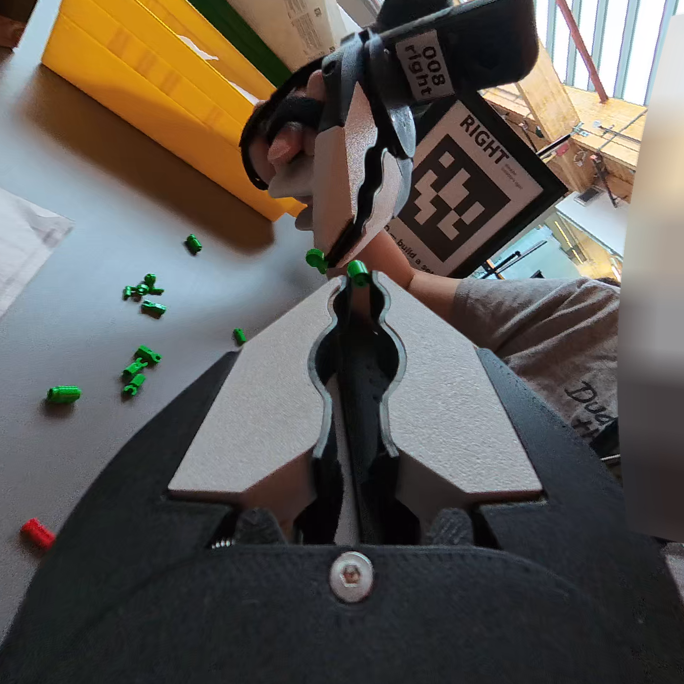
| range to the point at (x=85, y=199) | 282 mm. |
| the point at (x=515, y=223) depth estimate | 599 mm. |
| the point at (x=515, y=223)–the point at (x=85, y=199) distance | 580 mm. |
